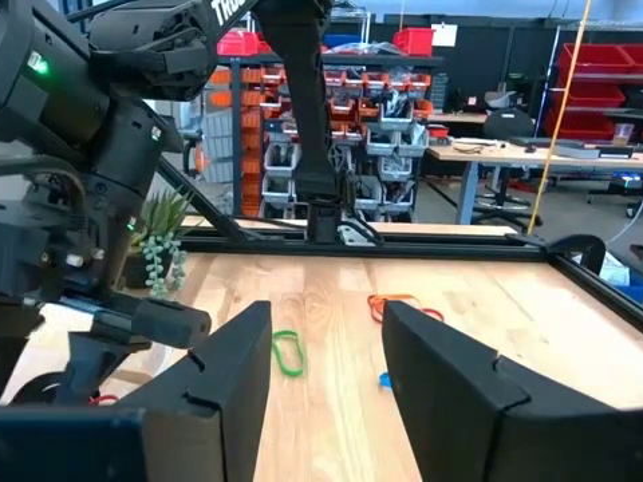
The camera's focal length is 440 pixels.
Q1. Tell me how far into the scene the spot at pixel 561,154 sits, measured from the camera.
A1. 224 cm.

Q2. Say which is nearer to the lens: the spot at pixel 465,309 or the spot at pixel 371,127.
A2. The spot at pixel 465,309.

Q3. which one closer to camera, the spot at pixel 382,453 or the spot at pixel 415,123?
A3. The spot at pixel 382,453.

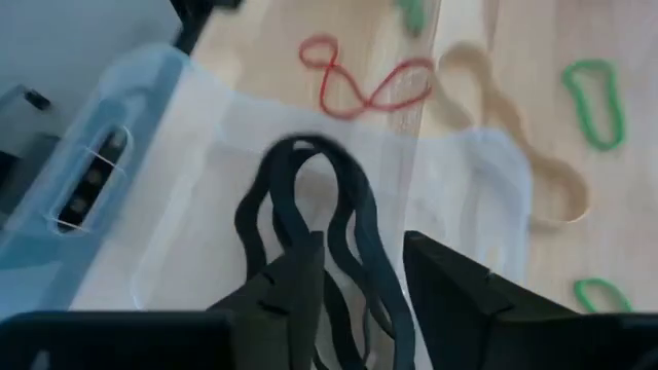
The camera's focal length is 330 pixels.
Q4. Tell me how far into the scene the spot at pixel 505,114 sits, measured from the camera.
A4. 24 cm.

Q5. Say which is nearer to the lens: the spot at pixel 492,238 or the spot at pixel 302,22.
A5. The spot at pixel 492,238.

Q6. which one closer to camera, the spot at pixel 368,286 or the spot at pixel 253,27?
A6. The spot at pixel 368,286.

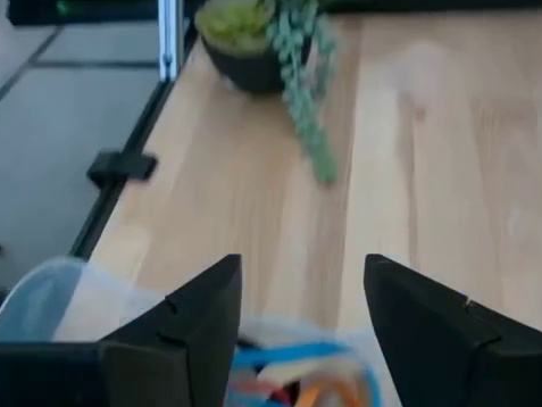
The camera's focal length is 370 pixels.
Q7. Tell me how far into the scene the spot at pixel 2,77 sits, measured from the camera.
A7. 191 cm.

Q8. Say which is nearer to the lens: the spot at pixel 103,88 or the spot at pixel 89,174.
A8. The spot at pixel 89,174.

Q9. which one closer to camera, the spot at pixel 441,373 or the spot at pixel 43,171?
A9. The spot at pixel 441,373.

